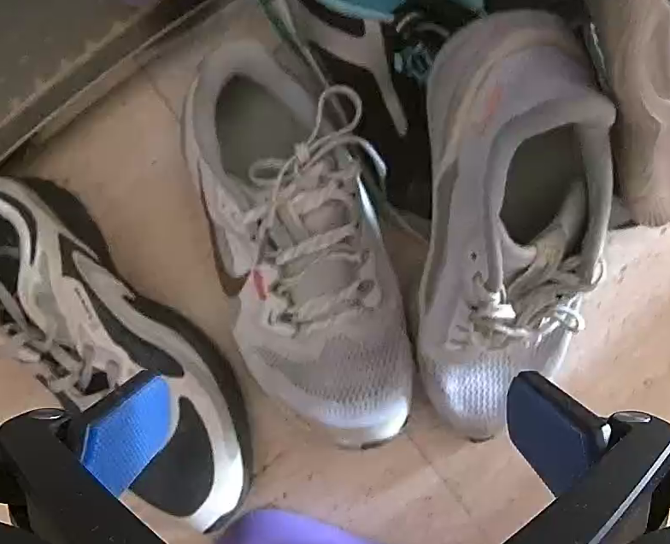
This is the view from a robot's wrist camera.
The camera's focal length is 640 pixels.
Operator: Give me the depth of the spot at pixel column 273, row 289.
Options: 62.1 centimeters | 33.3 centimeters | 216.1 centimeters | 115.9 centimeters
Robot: 33.3 centimeters
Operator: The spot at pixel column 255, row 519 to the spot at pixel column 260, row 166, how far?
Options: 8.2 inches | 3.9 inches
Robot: 8.2 inches
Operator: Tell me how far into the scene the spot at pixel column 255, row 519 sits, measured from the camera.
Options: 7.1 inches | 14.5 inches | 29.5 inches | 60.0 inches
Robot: 14.5 inches
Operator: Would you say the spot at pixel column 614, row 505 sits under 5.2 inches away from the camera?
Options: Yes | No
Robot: Yes
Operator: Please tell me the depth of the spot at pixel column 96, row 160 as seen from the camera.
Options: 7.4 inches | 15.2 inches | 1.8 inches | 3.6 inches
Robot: 15.2 inches
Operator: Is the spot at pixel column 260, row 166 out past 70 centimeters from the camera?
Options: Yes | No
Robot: No
